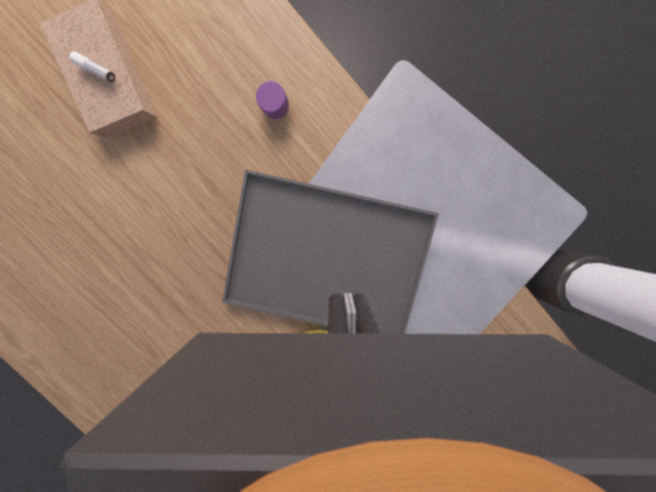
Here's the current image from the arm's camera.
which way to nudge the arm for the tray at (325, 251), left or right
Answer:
left
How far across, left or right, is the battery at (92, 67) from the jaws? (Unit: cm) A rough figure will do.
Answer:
31 cm to the left
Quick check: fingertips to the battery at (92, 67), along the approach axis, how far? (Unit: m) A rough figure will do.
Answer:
roughly 0.20 m
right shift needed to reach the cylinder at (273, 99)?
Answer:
no
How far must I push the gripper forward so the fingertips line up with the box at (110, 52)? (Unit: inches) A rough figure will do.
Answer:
roughly 8 in
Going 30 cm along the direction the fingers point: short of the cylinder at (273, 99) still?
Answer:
no
